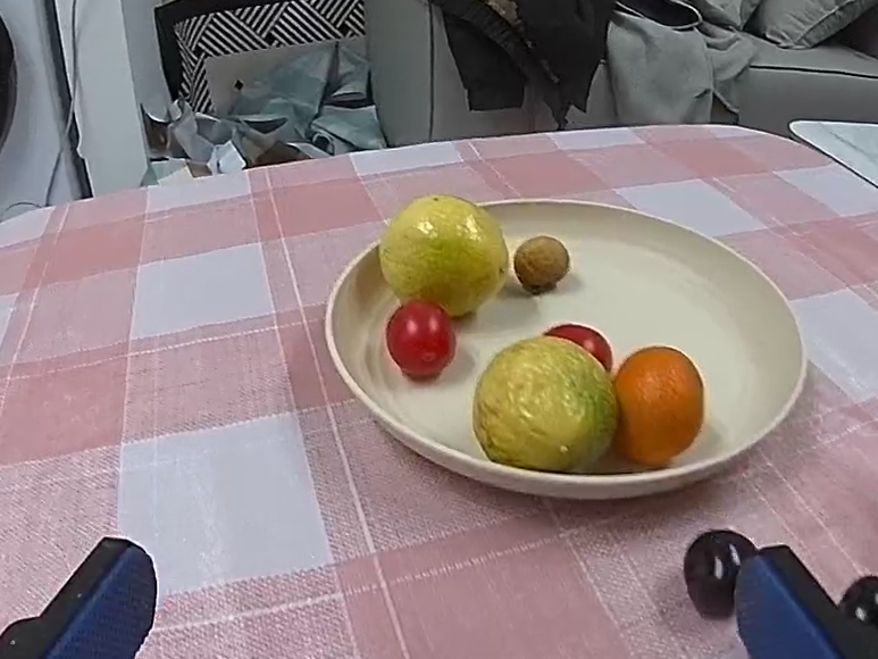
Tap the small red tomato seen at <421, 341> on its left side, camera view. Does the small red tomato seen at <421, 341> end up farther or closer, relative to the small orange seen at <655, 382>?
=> closer
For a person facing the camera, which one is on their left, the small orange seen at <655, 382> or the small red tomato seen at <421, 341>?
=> the small orange
